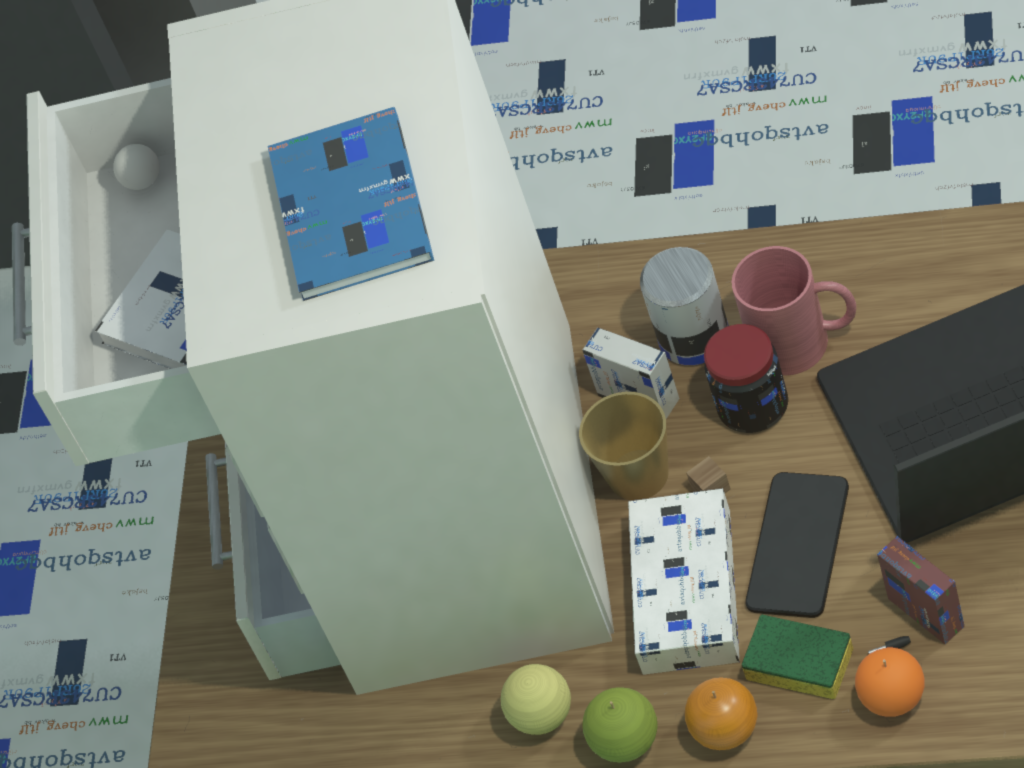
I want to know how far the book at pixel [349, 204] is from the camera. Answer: 2.82 m
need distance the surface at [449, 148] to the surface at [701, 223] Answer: 1.44 m
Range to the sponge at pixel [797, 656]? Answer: 3.10 m
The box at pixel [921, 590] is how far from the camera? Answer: 3.05 m
